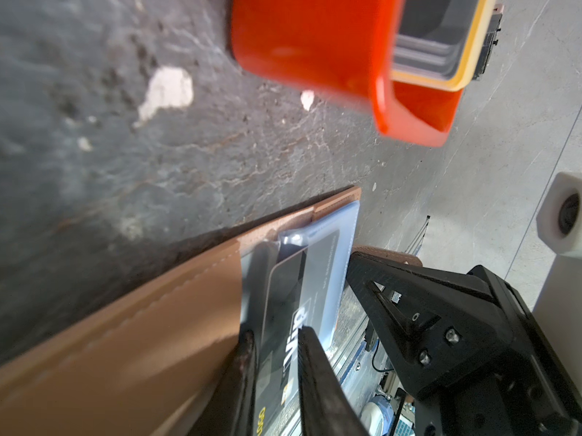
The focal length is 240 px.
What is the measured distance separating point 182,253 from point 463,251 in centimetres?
71.1

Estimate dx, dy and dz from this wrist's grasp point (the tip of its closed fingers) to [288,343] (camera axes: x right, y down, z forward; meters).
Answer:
(0.004, 0.004, 0.012)

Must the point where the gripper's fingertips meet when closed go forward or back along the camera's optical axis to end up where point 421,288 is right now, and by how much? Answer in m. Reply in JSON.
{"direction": "forward", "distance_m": 0.046}

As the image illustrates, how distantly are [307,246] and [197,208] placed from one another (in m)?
0.051

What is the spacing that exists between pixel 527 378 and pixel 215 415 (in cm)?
14.1

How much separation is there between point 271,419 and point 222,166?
0.117m

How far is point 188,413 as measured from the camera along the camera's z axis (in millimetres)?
73

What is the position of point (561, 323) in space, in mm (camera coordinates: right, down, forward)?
(129, 47, 125)

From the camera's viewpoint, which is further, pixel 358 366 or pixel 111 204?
pixel 358 366

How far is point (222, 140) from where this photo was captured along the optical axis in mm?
62

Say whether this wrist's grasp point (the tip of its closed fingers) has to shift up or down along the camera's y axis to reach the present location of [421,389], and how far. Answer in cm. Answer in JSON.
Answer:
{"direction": "down", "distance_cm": 4.6}

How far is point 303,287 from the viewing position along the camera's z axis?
0.107 m

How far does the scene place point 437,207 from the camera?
62.2 centimetres

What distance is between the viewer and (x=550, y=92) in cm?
47.2

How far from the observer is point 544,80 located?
18.62 inches

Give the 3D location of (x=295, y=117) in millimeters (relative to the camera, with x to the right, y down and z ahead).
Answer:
(1, -33, 84)

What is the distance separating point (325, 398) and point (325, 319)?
0.263 ft

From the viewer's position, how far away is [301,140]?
0.091 m

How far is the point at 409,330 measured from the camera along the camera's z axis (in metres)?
0.167

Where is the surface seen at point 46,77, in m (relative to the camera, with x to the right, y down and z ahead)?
(-0.037, -0.020, 0.034)

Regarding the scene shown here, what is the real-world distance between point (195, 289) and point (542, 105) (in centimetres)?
69.2

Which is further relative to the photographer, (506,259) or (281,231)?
(506,259)

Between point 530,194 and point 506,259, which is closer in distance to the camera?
point 530,194

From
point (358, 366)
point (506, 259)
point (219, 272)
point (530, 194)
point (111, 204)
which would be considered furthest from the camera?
point (506, 259)

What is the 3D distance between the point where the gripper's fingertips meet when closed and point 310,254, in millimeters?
36

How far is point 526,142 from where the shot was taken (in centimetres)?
50.6

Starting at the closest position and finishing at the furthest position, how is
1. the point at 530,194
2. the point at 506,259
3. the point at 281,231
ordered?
the point at 281,231
the point at 530,194
the point at 506,259
